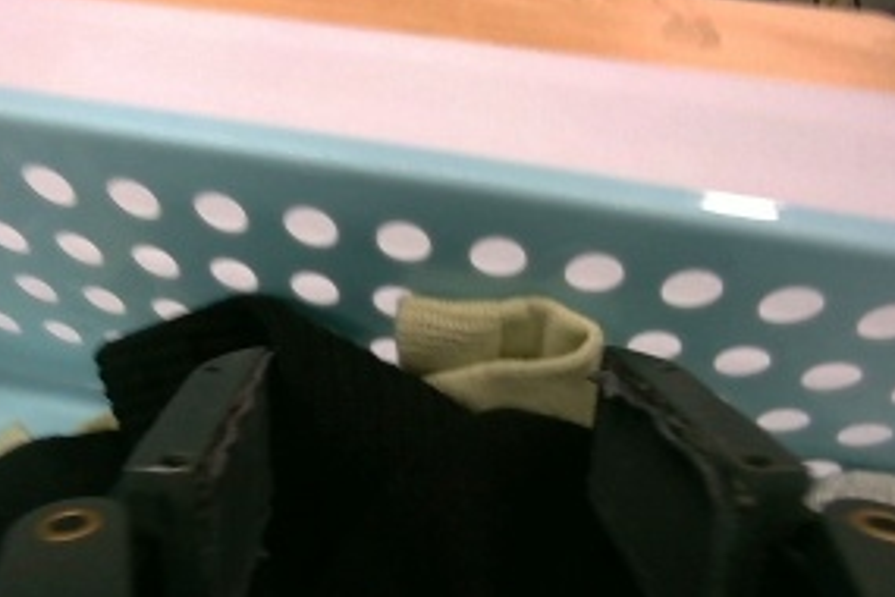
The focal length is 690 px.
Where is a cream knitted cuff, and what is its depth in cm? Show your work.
Pixel: (497, 356)
Edges: (396, 337), (598, 366)
Span in pixels = √((598 - 396)² + (366 - 337)²) = 204 px
Actual span ≈ 2.9 cm
Depth = focal length × actual span / span in pixels = 690 × 2.9 / 204 = 9.8 cm
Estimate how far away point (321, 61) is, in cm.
24.4
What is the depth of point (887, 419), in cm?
12.1
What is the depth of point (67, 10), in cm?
25.6
